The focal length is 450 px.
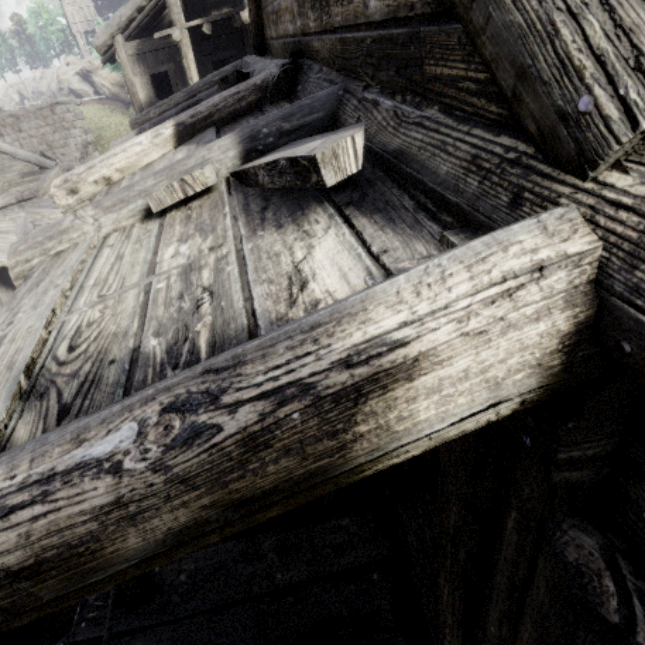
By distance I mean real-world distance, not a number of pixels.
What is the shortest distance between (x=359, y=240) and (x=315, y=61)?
2.95 metres

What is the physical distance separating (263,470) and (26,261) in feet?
8.59

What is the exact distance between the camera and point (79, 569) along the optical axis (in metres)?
0.96

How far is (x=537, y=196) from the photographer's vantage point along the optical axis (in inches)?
44.3

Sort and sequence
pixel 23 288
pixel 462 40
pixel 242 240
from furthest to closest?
pixel 23 288 → pixel 242 240 → pixel 462 40

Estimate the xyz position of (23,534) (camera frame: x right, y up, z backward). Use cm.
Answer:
(-64, -45, -91)

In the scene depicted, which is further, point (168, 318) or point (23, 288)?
point (23, 288)

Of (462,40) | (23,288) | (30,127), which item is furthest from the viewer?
(30,127)

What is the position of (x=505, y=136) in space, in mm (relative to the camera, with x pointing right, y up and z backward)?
(513, 520, -1327)

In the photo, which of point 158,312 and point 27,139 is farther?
point 27,139

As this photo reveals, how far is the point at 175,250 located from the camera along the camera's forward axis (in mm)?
2118

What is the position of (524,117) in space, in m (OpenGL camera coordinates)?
(0.50, 0.51, -1.19)

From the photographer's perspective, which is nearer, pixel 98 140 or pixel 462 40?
pixel 462 40

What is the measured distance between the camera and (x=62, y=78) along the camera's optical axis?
169 ft

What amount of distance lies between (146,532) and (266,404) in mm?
398

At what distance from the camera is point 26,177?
19.2m

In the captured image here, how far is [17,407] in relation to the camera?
148 cm

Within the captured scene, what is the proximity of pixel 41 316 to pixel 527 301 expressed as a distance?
76.1 inches

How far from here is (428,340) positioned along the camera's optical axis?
930mm

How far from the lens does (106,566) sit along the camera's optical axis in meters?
0.97

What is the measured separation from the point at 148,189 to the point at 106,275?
850mm

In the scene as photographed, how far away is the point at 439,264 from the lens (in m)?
1.01

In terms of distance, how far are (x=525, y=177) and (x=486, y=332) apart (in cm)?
49
